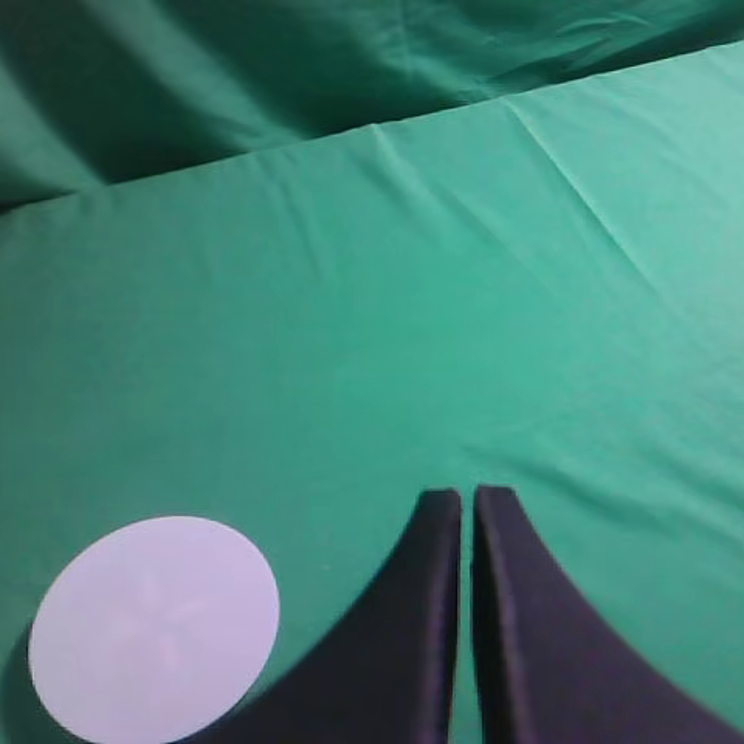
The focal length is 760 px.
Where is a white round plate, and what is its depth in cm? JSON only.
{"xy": [152, 634], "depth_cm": 38.8}
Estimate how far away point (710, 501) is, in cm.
43.3
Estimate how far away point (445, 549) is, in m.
0.10
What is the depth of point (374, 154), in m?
0.68
